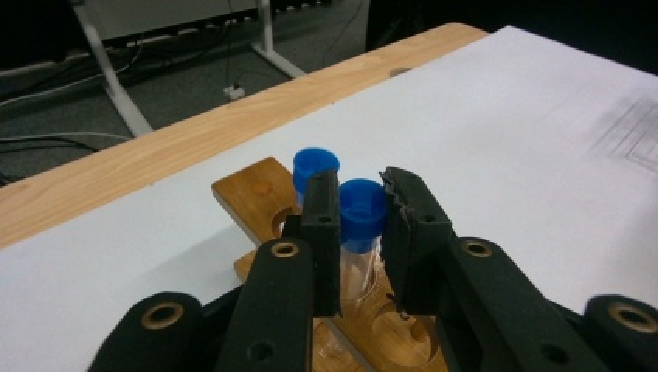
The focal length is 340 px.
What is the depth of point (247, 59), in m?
1.782
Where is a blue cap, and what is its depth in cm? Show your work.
Location: (362, 191)
Endpoints: (363, 180), (363, 251)
Size in pixels = 251 - 180 = 71 px
Actual size ≈ 2.0 cm
Distance = focal length · actual size / size in pixels = 340 · 2.0 / 71 = 9.6 cm
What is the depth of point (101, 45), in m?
1.298
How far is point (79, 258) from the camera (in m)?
0.224
